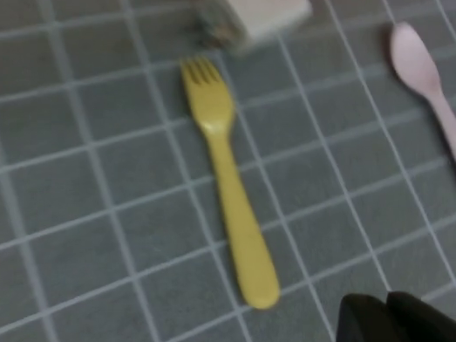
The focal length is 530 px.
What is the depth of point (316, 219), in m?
0.330
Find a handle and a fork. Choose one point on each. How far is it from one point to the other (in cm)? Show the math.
Handle: pixel (259, 284), depth ≈ 29.9 cm
Fork: pixel (210, 101), depth ≈ 32.1 cm
Difference across the image ≈ 11.1 cm
Depth difference = 32.1 − 29.9 = 2.2 cm
Straight-line distance = √(difference across the image² + depth difference²) = √(11.1² + 2.2²) = 11.3 cm
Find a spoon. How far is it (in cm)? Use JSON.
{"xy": [414, 65], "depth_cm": 38.3}
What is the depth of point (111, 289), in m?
0.285
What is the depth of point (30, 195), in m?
0.289
